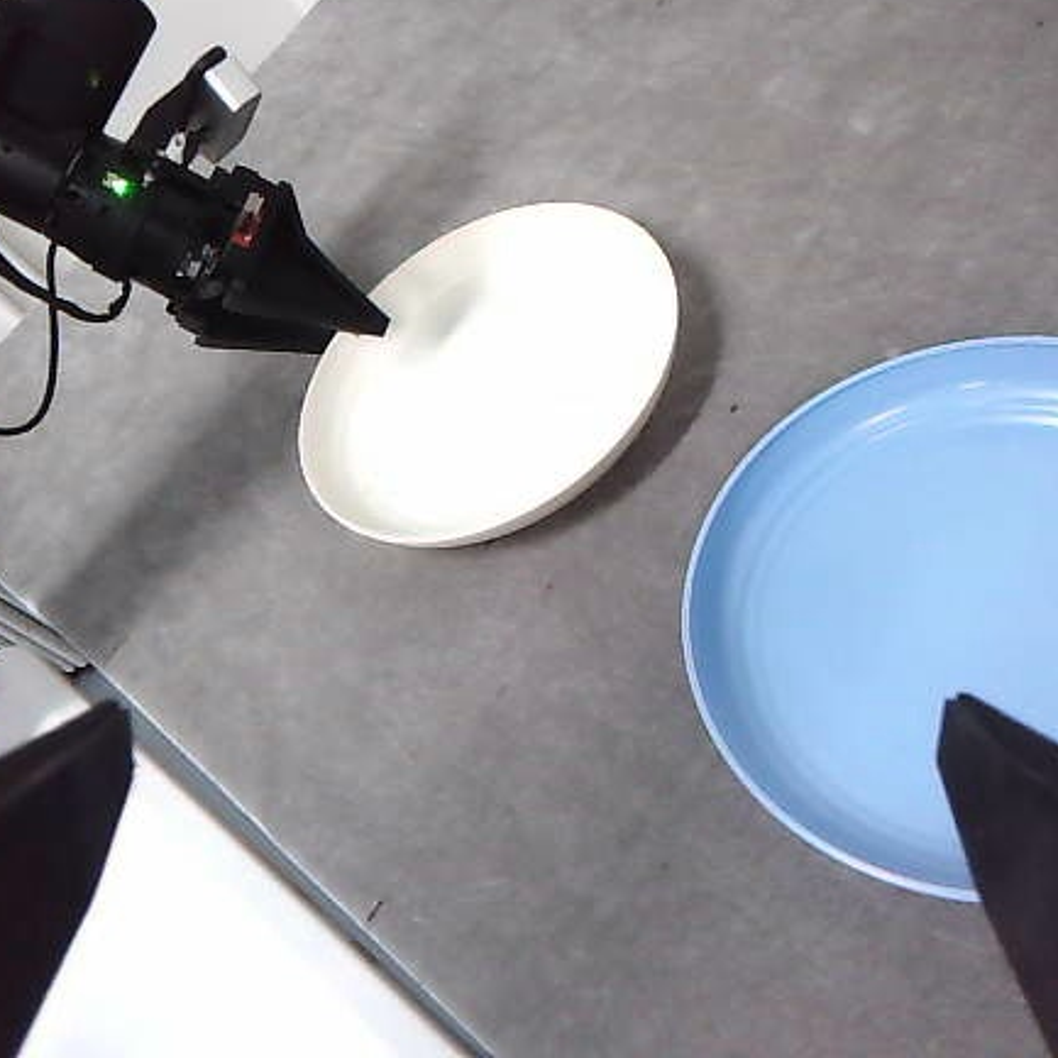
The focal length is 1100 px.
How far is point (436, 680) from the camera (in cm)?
45.9
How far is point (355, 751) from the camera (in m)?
0.458
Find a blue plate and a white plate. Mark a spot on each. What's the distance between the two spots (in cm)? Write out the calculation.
Blue plate: pixel (1044, 526), depth ≈ 37.5 cm
White plate: pixel (453, 428), depth ≈ 53.1 cm
Offset in the image plane ≈ 21.6 cm
Depth offset = 53.1 − 37.5 = 15.6 cm
Total distance = √(offset in the image plane² + depth offset²) = √(21.6² + 15.6²) = 26.6 cm
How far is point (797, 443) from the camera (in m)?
0.421
